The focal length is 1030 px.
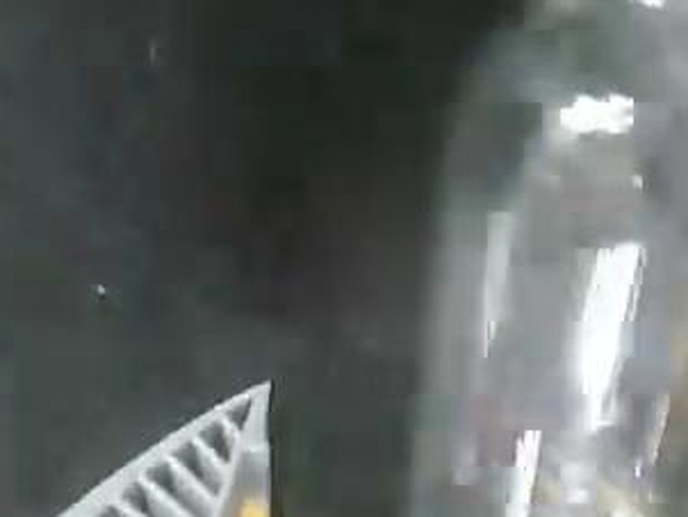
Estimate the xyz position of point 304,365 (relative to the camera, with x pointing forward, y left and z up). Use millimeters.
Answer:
(143, 5, -15)

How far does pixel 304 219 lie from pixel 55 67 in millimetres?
35

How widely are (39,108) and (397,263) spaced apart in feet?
0.158

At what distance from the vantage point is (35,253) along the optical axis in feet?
0.433

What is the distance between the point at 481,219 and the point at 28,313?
0.060 meters

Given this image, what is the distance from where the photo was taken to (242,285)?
0.448 feet

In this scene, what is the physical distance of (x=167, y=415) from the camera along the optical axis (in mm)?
144

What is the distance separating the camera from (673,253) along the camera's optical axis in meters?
0.114

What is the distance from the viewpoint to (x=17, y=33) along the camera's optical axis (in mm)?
120

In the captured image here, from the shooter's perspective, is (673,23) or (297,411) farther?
(297,411)

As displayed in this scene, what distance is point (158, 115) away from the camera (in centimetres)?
12.5

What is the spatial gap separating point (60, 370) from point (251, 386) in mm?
25

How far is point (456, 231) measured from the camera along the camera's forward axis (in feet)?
0.410

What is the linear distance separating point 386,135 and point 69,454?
63 millimetres

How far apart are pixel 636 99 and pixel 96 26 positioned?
0.201ft

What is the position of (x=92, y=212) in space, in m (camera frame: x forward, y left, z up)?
(0.130, 0.031, 0.006)

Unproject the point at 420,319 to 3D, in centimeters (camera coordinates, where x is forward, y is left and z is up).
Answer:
(13.9, -1.0, -0.8)

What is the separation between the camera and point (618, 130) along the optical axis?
0.370 feet

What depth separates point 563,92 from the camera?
114mm
